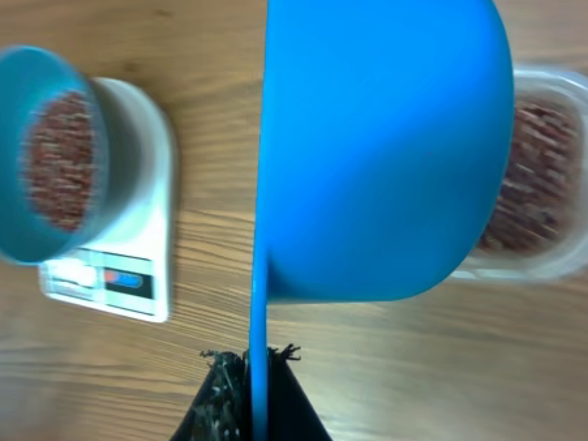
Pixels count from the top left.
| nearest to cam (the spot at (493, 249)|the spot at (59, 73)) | The spot at (493, 249). |
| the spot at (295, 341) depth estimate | 14.0 inches. |
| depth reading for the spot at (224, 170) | 14.4 inches. |
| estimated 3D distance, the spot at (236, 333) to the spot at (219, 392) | 12.3 inches. |
